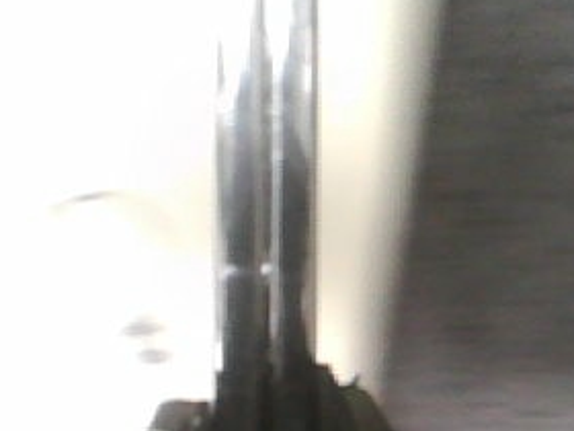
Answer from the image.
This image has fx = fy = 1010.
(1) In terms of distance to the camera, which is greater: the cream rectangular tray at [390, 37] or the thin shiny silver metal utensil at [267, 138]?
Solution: The cream rectangular tray.
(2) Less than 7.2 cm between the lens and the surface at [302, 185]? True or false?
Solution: False.
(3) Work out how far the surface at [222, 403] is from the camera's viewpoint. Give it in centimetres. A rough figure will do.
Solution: About 11 cm.
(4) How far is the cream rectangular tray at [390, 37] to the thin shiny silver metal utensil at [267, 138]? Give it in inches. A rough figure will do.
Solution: About 3 in.
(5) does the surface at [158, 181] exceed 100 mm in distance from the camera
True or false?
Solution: True.
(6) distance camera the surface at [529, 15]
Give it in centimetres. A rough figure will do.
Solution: About 17 cm.
